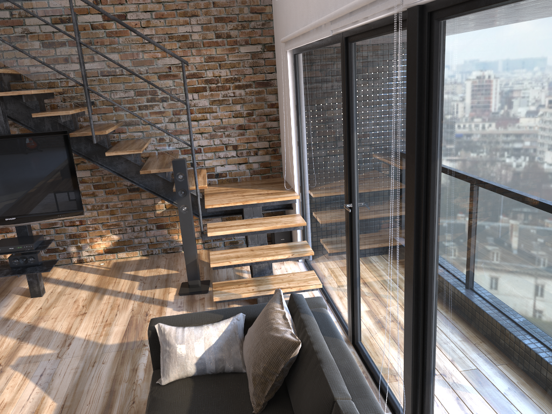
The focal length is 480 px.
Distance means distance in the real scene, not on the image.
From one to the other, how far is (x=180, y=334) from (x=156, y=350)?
214mm

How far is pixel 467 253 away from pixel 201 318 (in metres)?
1.48

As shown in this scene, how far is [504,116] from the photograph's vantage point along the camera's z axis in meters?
1.43

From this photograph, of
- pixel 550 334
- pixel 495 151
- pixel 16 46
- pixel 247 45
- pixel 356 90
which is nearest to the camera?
pixel 550 334

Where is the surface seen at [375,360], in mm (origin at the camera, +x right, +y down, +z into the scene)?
(616, 902, 2943)

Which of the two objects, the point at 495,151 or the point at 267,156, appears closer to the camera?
the point at 495,151

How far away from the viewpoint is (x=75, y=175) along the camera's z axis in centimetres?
406

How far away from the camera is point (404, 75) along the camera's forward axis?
210cm

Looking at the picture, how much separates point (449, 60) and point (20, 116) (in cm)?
395

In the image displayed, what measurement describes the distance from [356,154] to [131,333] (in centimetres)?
220

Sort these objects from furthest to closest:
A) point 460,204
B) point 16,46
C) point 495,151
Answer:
point 16,46
point 460,204
point 495,151

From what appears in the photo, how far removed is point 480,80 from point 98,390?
2778mm

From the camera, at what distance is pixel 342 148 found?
313 centimetres

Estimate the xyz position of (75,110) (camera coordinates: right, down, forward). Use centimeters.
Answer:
(-174, -90, 413)

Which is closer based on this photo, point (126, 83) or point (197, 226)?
point (126, 83)

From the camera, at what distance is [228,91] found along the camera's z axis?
5.00 meters

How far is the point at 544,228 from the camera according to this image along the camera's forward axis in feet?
4.30

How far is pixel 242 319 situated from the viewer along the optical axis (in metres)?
2.57

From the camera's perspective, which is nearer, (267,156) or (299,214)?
(299,214)

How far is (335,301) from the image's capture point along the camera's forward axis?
12.3 feet

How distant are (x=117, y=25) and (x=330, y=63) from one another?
2567 mm

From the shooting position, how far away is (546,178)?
128 centimetres

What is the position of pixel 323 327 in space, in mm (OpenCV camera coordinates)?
(244, 578, 2441)
